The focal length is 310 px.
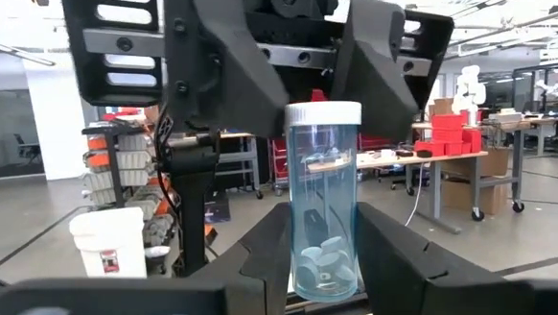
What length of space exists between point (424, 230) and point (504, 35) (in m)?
4.153

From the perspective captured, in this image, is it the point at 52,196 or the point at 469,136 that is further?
the point at 52,196

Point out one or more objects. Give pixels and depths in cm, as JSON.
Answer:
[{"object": "blue bottle", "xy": [323, 207], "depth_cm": 9.6}]

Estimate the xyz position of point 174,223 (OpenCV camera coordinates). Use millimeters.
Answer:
(-1059, 666, 3165)

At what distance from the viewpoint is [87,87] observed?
0.146 meters

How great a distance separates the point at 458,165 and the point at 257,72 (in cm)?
363.6

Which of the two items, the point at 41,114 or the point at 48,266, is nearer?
the point at 48,266

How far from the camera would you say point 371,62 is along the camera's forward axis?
4.33 inches

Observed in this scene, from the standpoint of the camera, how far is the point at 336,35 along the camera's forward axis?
16.7 centimetres

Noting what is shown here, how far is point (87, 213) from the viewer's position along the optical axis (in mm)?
2182

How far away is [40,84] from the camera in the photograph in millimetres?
5019

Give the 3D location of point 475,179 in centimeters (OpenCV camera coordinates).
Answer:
(200.3, 22.1, 306.2)

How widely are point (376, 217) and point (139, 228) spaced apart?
2.415 metres

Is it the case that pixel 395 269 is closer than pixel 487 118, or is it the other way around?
pixel 395 269

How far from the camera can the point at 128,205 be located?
2.479m

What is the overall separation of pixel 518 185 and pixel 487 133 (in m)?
0.782

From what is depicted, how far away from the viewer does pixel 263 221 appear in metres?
0.087

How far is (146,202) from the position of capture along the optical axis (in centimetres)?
259.2
